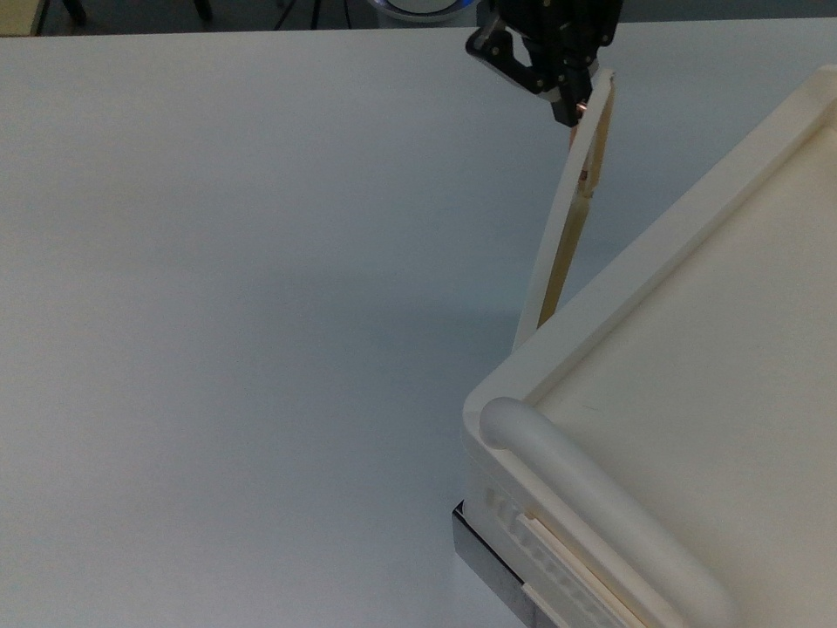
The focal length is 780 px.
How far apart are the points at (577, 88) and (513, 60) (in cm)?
7.6
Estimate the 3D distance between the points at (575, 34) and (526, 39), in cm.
3.4
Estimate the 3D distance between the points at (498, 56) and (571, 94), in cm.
7.5
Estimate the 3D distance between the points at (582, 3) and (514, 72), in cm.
6.6
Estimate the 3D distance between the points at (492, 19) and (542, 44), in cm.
4.6
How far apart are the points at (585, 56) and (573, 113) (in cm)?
4.2
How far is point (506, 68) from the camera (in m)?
0.524
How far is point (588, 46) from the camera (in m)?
0.554
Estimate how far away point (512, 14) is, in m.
0.509
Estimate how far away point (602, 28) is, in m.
0.554
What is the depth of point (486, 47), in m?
0.510
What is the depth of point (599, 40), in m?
0.558
